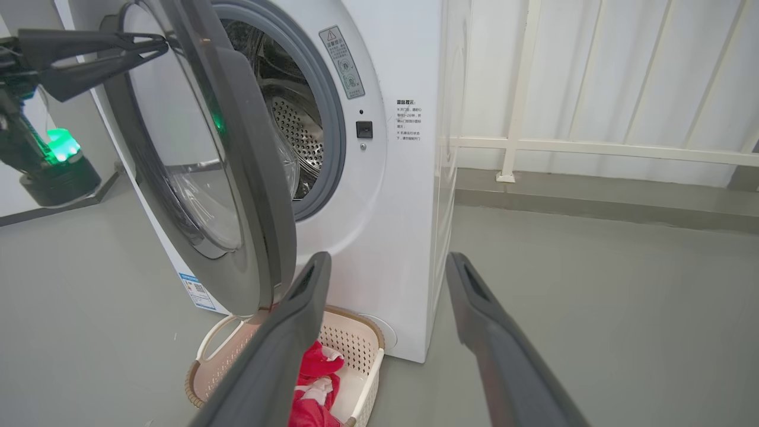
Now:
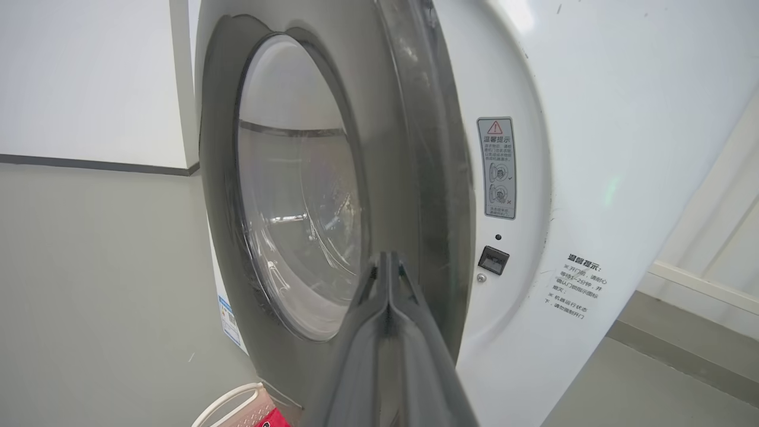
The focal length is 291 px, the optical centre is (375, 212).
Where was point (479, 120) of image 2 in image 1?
[319, 32]
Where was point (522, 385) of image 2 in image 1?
[407, 204]
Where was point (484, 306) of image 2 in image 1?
[370, 165]
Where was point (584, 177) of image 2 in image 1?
[384, 46]
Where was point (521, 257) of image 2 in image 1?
[378, 119]
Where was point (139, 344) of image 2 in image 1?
[119, 346]
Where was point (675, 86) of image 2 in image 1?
out of view
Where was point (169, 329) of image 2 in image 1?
[143, 326]
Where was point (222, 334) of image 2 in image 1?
[196, 312]
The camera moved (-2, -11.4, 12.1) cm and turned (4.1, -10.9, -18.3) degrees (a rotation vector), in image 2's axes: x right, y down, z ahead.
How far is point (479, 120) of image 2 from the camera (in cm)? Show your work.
In image 1: (319, 32)
Lens distortion: small
Without the rotation = (319, 32) rotated by (-4.1, 10.9, 18.3) degrees = (429, 60)
Disparity in y = 60 − 120 = -60 px
Pixels from centre = 60 − 212 = -152 px
Depth = (focal length × move down − pixels from centre × move ahead) ÷ disparity = (291 × (-11.4) − (-152) × 12.1) ÷ (-60) = (-3317.4 − (-1839.2)) ÷ (-60) = -1478.2 ÷ (-60) = 24.6 cm
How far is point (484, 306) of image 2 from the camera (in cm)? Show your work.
In image 1: (370, 165)
Lens distortion: small
Without the rotation = (370, 165) rotated by (-4.1, 10.9, 18.3) degrees = (437, 195)
Disparity in y = 195 − 306 = -111 px
Pixels from centre = 195 − 212 = -17 px
Depth = (focal length × move down − pixels from centre × move ahead) ÷ disparity = (291 × (-11.4) − (-17) × 12.1) ÷ (-111) = (-3317.4 − (-205.7)) ÷ (-111) = -3111.7 ÷ (-111) = 28.0 cm
